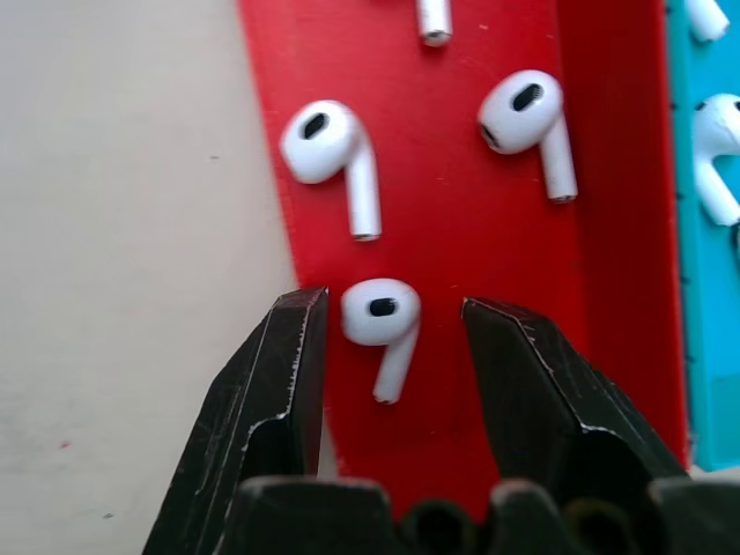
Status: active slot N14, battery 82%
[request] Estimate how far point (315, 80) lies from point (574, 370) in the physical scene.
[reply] Just about 8.3 centimetres.
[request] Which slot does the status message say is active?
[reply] The active slot is N14.
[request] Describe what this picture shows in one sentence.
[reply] A black two-jawed gripper is positioned over a red tray holding white earbuds, with a blue tray of more earbuds to the right.
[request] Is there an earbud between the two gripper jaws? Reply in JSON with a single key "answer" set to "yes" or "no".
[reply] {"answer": "yes"}
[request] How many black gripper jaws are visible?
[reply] Two jaws
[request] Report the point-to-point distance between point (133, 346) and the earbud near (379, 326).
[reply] That's roughly 6.1 centimetres.
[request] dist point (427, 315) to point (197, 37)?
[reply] roughly 8.6 centimetres
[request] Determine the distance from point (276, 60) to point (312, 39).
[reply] Best guess: 1.0 centimetres.
